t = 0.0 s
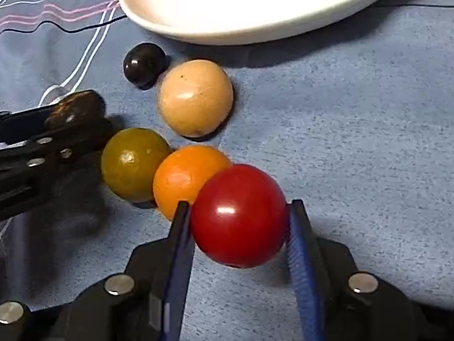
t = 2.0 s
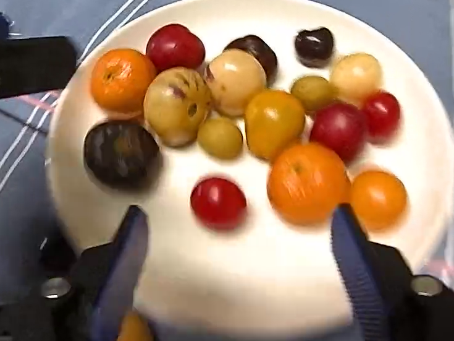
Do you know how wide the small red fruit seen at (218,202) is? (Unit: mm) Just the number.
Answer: 30
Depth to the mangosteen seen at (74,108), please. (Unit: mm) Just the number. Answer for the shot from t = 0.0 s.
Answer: 216
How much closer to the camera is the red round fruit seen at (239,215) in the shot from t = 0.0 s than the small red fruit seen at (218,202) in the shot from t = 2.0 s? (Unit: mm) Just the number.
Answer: 85
